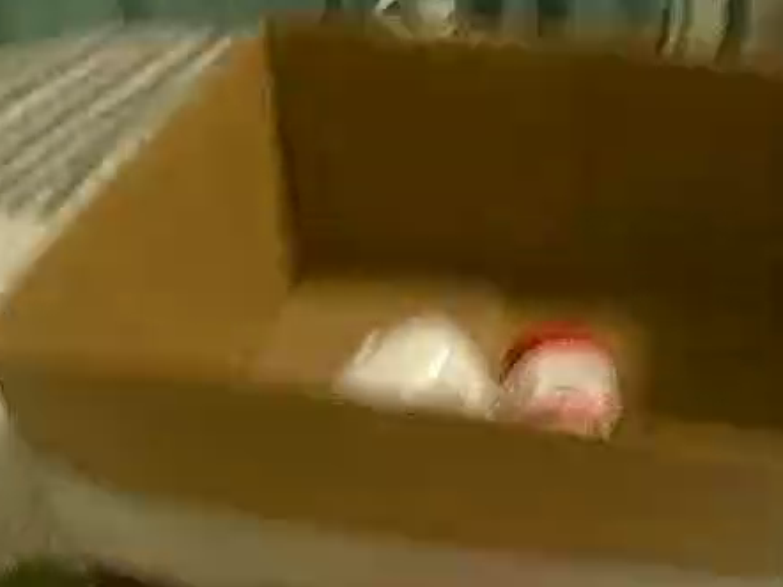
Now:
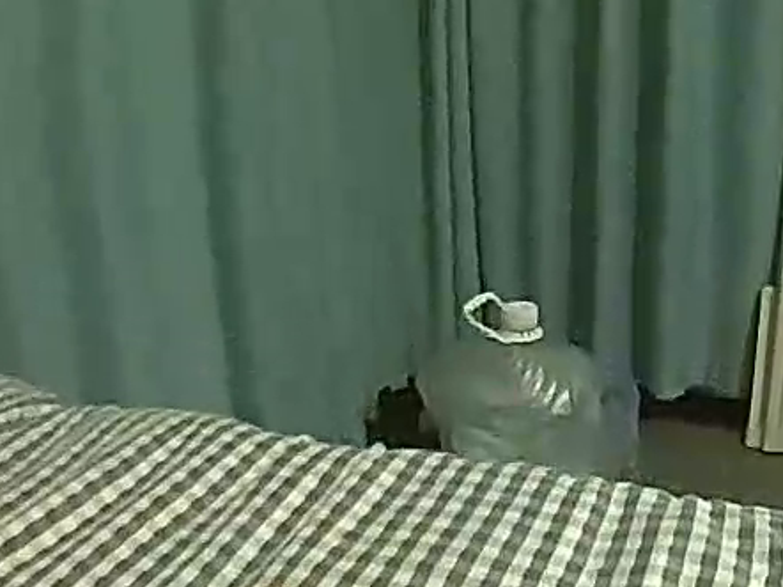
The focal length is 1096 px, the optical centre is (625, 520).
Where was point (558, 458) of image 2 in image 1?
hidden
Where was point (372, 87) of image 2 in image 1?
out of view
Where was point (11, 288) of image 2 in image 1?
out of view
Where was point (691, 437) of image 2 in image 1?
hidden
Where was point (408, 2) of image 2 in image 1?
out of view
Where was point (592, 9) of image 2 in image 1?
out of view
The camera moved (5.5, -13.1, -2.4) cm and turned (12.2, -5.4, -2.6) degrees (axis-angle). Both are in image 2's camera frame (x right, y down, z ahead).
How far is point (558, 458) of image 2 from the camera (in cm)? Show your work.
Same point in image 1: hidden, so can't triangulate
Depth ≈ 178.1 cm
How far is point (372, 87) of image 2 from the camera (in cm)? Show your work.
Same point in image 1: out of view, so can't triangulate
Depth ≈ 206.3 cm
